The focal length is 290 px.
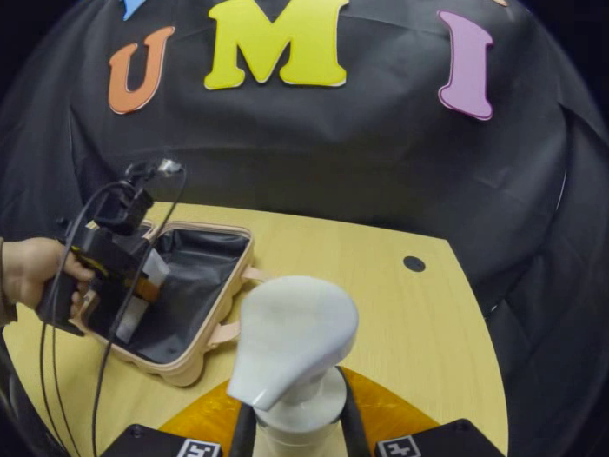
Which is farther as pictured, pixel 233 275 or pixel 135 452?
pixel 233 275

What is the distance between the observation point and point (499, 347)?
0.863 metres

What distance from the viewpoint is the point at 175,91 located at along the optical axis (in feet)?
2.214

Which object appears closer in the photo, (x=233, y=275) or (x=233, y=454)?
(x=233, y=454)

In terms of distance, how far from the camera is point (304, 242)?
0.668 m

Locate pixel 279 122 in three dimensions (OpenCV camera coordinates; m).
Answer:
(-0.058, -0.302, 0.663)

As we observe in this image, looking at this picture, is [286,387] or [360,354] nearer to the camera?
[286,387]

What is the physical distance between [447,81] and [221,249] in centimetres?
68.3

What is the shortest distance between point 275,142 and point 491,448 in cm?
73.8

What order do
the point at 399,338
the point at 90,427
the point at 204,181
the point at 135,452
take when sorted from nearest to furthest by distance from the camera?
the point at 135,452, the point at 90,427, the point at 399,338, the point at 204,181

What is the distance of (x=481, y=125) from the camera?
58.0 cm

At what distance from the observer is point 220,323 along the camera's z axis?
42.5 centimetres

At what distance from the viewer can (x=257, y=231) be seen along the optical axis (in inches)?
27.65

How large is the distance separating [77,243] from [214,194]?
0.582 m

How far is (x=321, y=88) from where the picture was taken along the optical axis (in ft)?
1.978

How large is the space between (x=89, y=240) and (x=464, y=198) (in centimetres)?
81.4

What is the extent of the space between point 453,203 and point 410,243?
0.618 feet

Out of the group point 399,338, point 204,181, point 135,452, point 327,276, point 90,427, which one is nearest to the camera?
point 135,452

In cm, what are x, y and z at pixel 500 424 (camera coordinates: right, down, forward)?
(31.7, 31.9, 25.6)

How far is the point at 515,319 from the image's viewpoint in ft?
2.687

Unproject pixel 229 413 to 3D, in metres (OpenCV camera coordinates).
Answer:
(-0.030, 0.081, 0.087)

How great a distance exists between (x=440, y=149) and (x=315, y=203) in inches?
14.61

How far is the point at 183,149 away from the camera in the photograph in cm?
76.0
